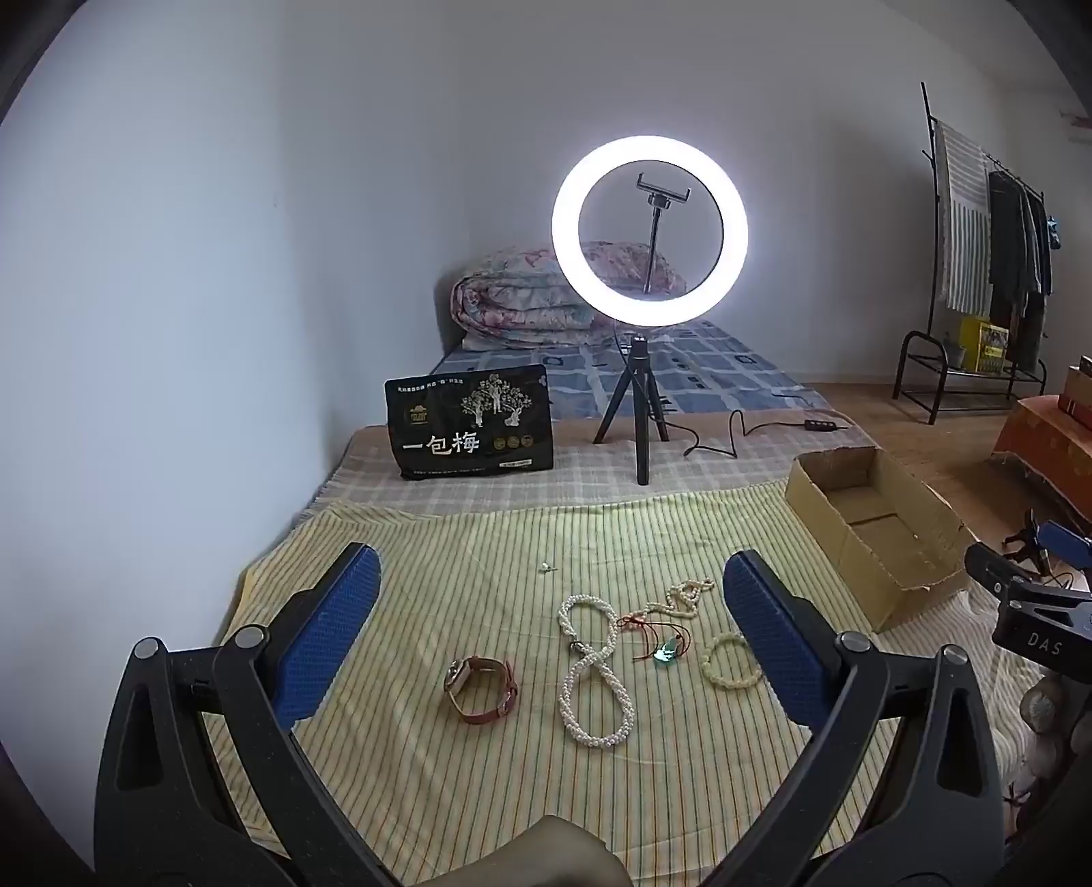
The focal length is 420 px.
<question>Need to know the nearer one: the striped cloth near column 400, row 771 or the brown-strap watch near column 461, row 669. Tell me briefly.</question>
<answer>The striped cloth, it seems.</answer>
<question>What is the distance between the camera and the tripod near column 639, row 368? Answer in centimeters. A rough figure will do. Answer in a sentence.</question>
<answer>I'd say 58 centimetres.</answer>
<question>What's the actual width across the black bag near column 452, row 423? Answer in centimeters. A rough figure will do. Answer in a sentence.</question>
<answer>It's about 14 centimetres across.</answer>
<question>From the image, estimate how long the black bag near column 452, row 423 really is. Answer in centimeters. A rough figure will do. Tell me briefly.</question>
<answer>23 centimetres end to end.</answer>
